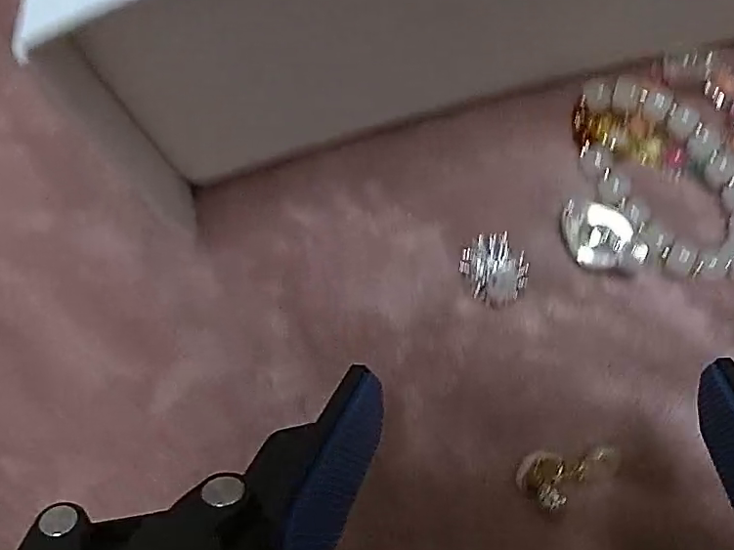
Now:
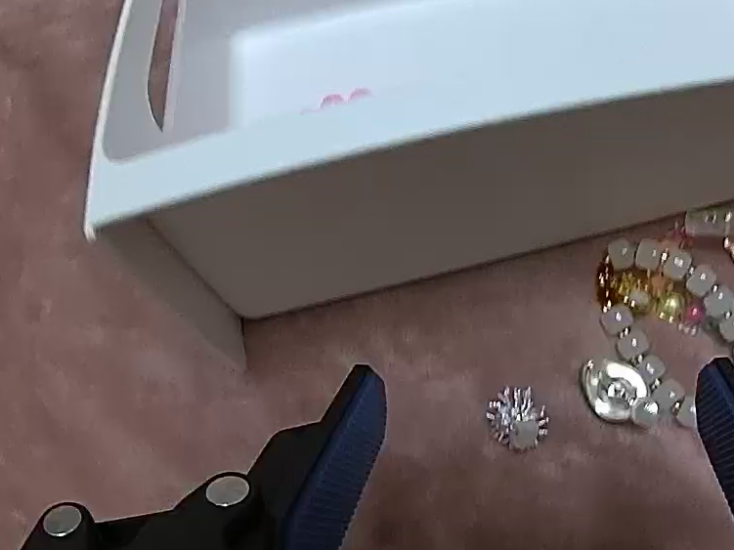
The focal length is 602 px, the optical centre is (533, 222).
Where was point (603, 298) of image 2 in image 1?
[580, 139]
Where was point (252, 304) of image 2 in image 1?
[204, 167]
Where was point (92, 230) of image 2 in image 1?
[23, 56]
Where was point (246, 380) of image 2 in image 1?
[199, 250]
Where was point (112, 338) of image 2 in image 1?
[58, 222]
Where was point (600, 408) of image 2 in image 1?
[583, 257]
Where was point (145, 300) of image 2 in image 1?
[91, 177]
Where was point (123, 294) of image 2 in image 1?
[69, 175]
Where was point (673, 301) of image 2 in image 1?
[655, 144]
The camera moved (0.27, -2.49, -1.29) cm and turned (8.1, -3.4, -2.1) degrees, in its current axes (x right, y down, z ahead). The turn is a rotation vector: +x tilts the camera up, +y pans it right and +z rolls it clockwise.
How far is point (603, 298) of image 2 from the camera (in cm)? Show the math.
Same point in image 1: (580, 139)
Lens distortion: small
Corrected for the turn = (580, 139) rotated by (-8.1, 3.4, 2.1) degrees = (617, 227)
Parallax in y = 227 - 298 = -71 px
Pixels from centre = 227 - 222 = 5 px
Depth = (focal length * move down - pixels from centre * move ahead) / parallax = (602 * (-2.49) - 5 * (-1.29)) / (-71) = (-1498.98 - (-6.45)) / (-71) = -1492.53 / (-71) = 21.0 cm
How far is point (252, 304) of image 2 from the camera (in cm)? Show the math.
Same point in image 1: (204, 167)
Lens distortion: too large to triangulate
Estimated depth ~ 18.3 cm
